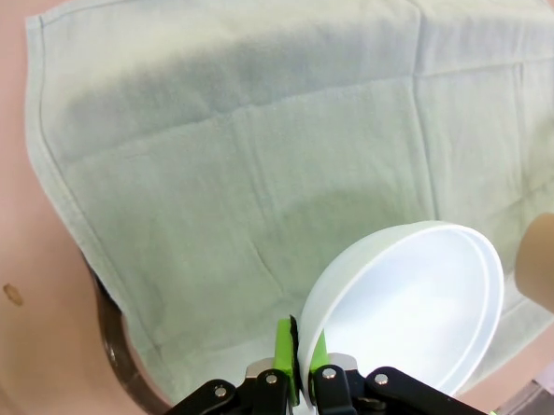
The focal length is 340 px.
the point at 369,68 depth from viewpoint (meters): 0.170
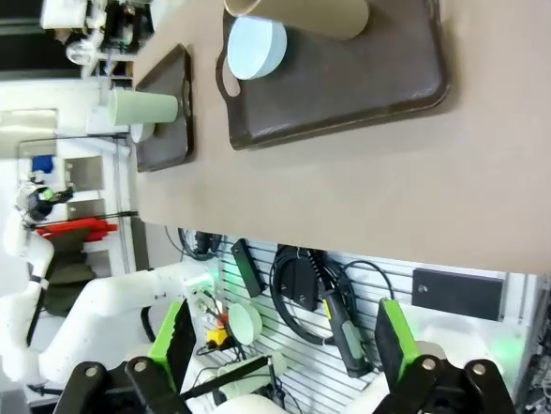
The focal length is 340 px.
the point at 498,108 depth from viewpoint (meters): 0.268
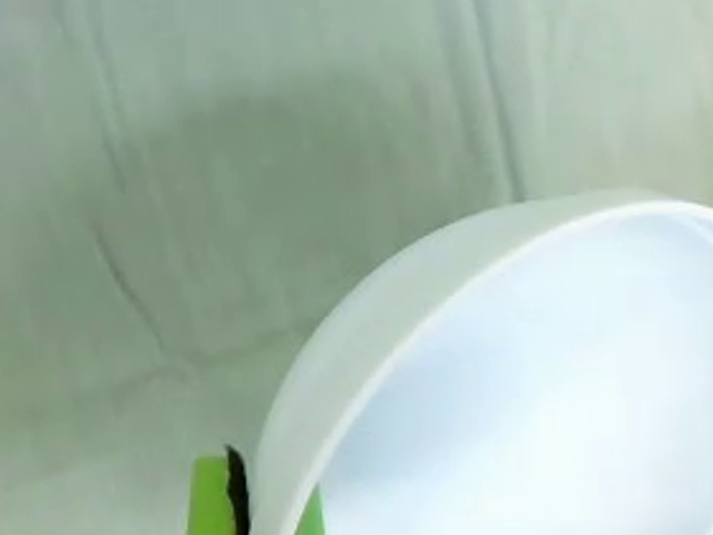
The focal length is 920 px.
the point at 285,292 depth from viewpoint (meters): 0.243
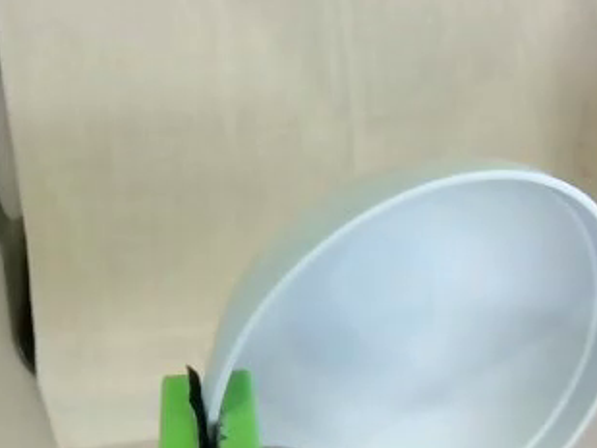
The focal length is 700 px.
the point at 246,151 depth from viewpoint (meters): 0.423
